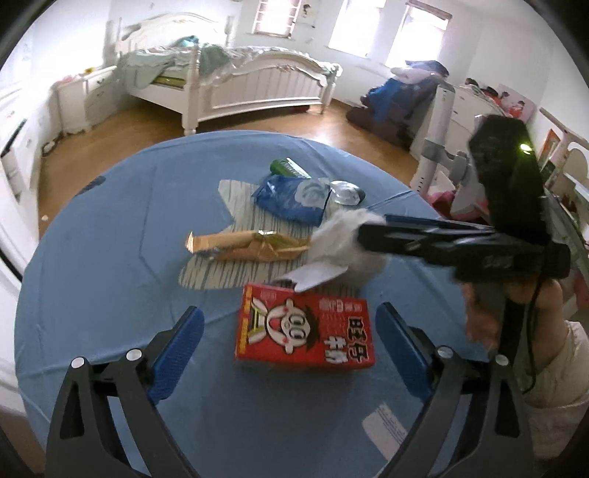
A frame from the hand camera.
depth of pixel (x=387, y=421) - 0.117 meters.
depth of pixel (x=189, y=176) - 0.234 meters.
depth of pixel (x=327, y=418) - 0.115 meters.
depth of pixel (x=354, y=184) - 0.308 meters.
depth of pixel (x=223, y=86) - 1.246 meters.
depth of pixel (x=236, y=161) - 0.273 meters.
